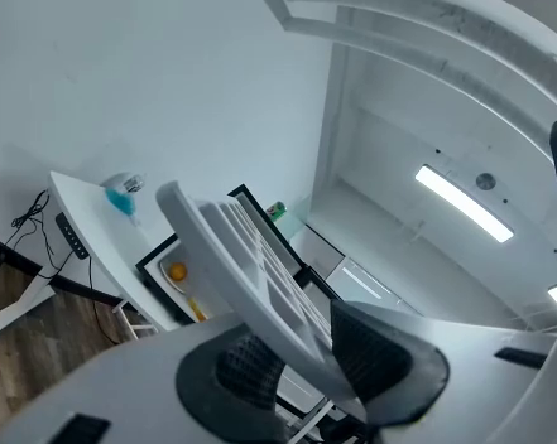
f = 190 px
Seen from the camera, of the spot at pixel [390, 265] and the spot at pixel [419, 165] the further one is the spot at pixel [390, 265].
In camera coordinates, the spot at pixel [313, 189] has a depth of 3.0m.
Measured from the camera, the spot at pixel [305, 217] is 3.1m away.
